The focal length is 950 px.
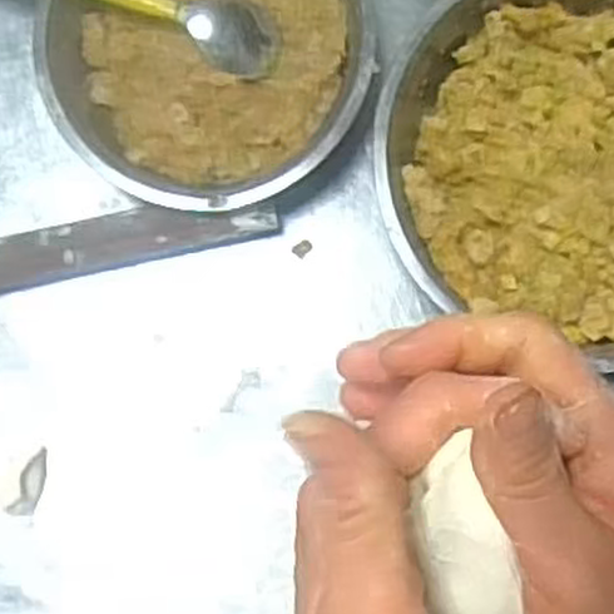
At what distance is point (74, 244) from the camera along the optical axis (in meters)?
0.52

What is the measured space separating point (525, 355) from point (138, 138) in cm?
34.2

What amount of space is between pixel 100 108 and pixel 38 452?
0.20 meters

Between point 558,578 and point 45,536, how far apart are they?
373 mm

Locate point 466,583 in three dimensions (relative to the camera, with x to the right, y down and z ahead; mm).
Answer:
(40, 70, 235)

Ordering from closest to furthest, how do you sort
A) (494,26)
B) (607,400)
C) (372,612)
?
(372,612), (607,400), (494,26)

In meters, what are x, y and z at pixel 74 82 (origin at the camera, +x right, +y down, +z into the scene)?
(-0.129, -0.125, 0.542)

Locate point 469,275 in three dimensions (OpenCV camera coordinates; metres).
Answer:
(0.084, -0.016, 0.491)

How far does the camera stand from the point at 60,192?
0.56m

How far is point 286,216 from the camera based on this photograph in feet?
1.77

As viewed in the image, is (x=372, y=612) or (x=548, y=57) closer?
(x=372, y=612)

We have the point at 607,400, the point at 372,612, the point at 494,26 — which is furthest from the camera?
the point at 494,26

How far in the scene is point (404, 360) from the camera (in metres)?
0.25

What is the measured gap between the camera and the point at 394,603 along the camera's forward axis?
20.5 cm

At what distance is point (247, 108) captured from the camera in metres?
0.53

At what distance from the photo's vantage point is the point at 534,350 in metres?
0.24

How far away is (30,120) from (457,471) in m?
0.41

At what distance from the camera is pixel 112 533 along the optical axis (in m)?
0.52

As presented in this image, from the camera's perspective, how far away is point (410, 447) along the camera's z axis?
0.23 m

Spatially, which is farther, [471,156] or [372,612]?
[471,156]

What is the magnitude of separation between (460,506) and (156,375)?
32.9cm

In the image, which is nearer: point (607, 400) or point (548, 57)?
point (607, 400)

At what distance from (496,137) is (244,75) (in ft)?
0.46
